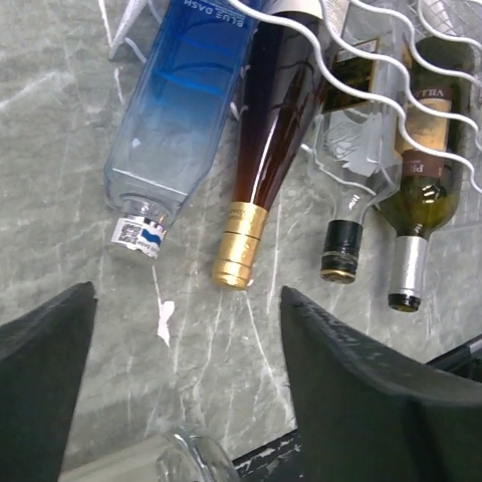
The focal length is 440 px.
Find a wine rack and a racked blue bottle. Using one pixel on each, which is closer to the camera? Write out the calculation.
Wine rack: at (449, 27), depth ≈ 39.3 cm
Racked blue bottle: at (172, 126), depth ≈ 26.7 cm
Depths: 26.7 < 39.3
Closer: racked blue bottle
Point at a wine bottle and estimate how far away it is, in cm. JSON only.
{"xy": [417, 210], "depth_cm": 41.1}
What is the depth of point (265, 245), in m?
0.384
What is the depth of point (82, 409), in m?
0.289
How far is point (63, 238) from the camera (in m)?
0.296
